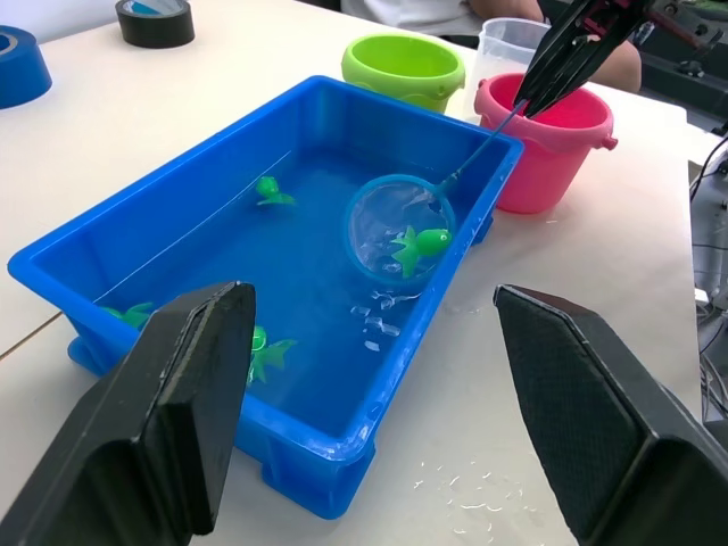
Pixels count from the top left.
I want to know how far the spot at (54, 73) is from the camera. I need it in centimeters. roughly 48.0 cm
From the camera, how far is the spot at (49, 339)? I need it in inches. roughly 9.5 in
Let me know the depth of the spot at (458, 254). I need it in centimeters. roughly 22.2 cm
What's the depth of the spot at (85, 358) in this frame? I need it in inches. roughly 8.8 in
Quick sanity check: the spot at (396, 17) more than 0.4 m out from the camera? yep
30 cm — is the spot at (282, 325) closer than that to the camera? yep
